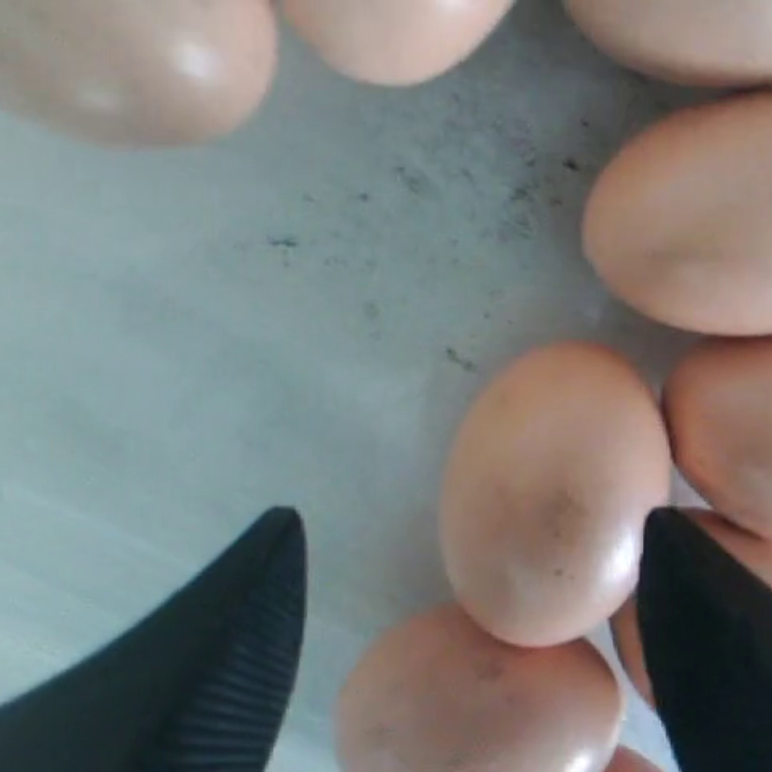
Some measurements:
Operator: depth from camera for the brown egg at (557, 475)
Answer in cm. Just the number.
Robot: 13.6
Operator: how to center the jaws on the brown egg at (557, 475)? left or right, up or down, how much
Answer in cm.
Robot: 1.3 to the right; 0.4 up
